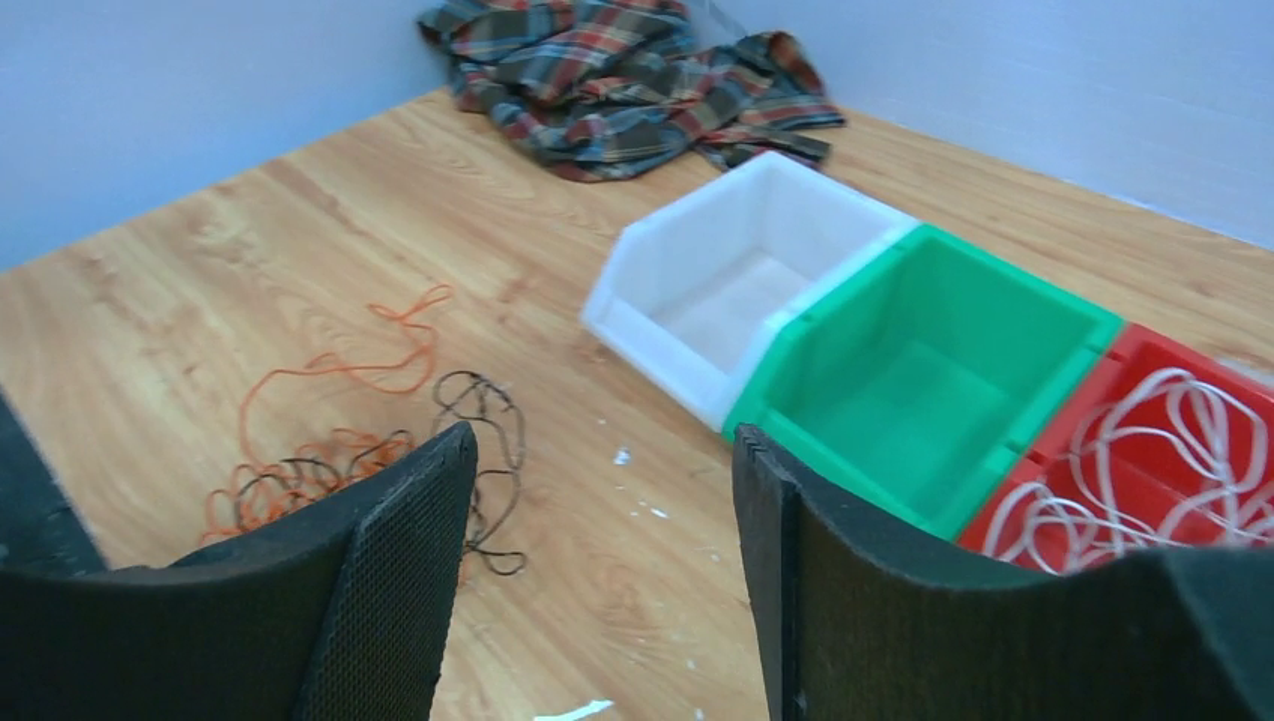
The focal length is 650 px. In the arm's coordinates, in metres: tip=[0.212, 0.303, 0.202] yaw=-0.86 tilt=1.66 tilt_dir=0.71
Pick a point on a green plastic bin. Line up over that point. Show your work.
Green plastic bin: pixel (914, 382)
Going straight down, the gripper lands at: (619, 710)
Offset right in the image ≈ 0.184 m
Offset up in the image ≈ 0.187 m
Image right, in the arm's axes = (cos(yaw), sin(yaw)) = (cos(-0.86), sin(-0.86)) = (0.652, -0.758)
Image up, in the arm's axes = (-sin(yaw), cos(yaw)) = (0.758, 0.652)
Move = offset right × image right + offset up × image up = 0.184 × (0.652, -0.758) + 0.187 × (0.758, 0.652) = (0.262, -0.018) m
New position = tip + move = (0.212, 0.303) + (0.262, -0.018) = (0.474, 0.285) m
Distance to move = √(0.262² + (-0.018)²) = 0.263 m
Lined up before moving (within 0.02 m)? 0.263 ≥ 0.02, so no
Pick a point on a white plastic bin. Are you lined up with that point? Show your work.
White plastic bin: pixel (727, 262)
Going straight down, the gripper lands at: (619, 710)
Offset right in the image ≈ 0.076 m
Offset up in the image ≈ 0.299 m
Image right, in the arm's axes = (cos(yaw), sin(yaw)) = (cos(-0.86), sin(-0.86)) = (0.652, -0.758)
Image up, in the arm's axes = (-sin(yaw), cos(yaw)) = (0.758, 0.652)
Move = offset right × image right + offset up × image up = 0.076 × (0.652, -0.758) + 0.299 × (0.758, 0.652) = (0.276, 0.137) m
New position = tip + move = (0.212, 0.303) + (0.276, 0.137) = (0.488, 0.440) m
Distance to move = √(0.276² + 0.137²) = 0.308 m
Lined up (within 0.02 m)? 0.308 ≥ 0.02, so no
